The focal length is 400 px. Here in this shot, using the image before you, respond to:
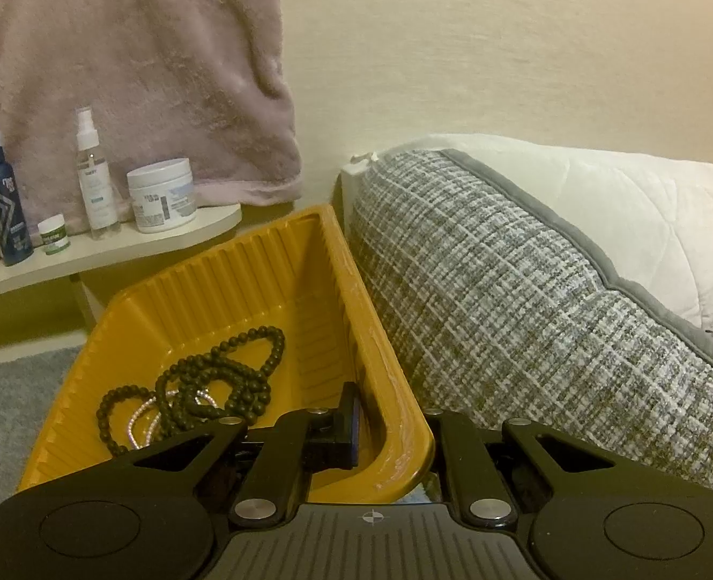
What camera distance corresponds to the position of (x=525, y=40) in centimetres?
41.9

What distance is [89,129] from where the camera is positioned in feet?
0.929

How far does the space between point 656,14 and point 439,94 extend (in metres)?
0.494

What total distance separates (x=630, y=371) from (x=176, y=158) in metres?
0.395

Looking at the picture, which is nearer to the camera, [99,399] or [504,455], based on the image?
[504,455]

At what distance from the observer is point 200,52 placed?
303 mm

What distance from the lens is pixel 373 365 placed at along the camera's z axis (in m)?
0.120

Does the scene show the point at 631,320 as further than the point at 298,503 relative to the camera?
Yes

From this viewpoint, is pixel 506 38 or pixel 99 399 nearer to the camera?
pixel 99 399

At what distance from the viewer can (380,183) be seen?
28.7 centimetres

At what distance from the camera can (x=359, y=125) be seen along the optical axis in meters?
0.428

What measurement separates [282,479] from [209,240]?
325 millimetres

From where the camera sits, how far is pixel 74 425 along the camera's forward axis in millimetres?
169

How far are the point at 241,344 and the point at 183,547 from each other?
0.256m

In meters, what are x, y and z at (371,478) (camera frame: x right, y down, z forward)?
(0.003, 0.043, 0.085)

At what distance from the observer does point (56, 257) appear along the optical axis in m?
0.302

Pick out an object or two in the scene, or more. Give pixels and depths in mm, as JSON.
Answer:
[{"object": "yellow tray", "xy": [394, 409], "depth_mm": 101}]

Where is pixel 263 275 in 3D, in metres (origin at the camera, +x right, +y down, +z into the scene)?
(-0.074, -0.012, 0.315)
